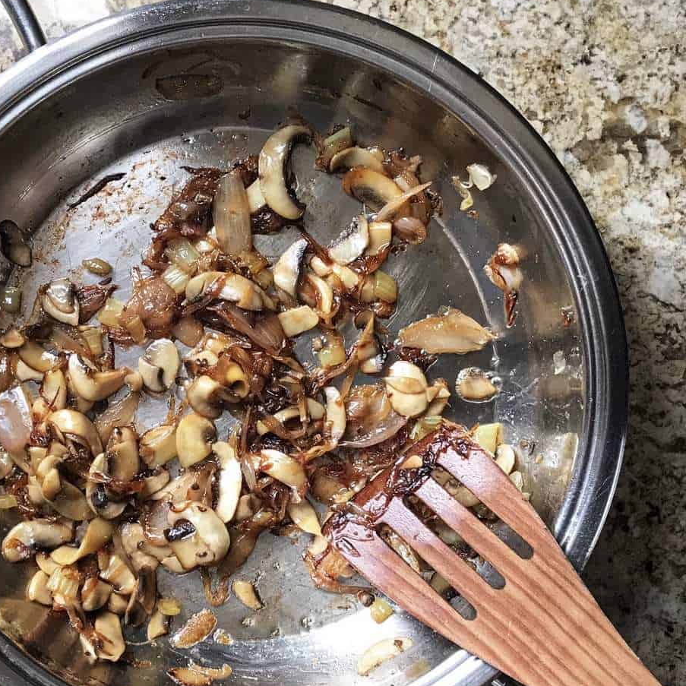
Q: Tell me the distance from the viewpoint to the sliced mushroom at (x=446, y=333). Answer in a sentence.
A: The camera is 51.1 cm from the sliced mushroom at (x=446, y=333).
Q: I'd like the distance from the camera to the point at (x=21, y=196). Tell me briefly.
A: Roughly 51.3 cm from the viewpoint.
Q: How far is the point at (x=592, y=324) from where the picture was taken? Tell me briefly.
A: Depth: 45.7 cm.
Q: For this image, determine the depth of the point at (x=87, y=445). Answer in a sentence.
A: That's 50.0 cm.
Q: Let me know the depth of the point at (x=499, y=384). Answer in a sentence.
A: I'd say 51.4 cm.
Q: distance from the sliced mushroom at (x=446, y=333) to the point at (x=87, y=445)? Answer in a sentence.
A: It's about 15.3 cm.
